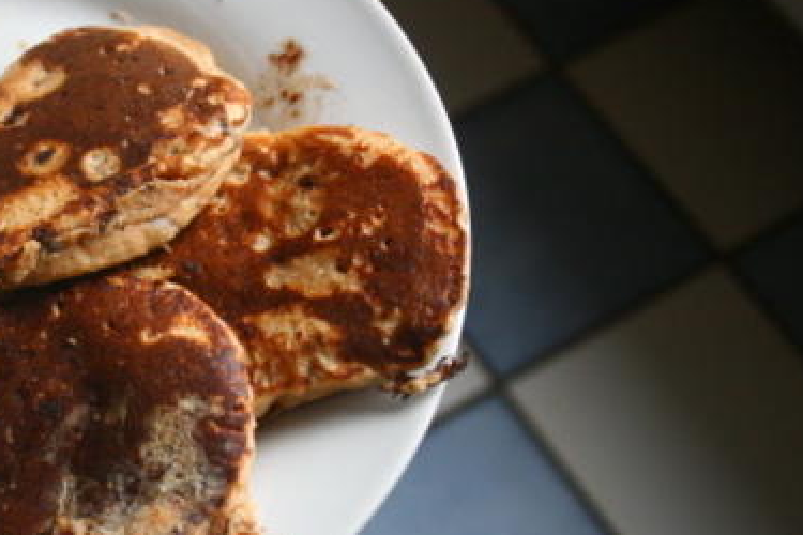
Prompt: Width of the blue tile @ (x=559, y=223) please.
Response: 18cm

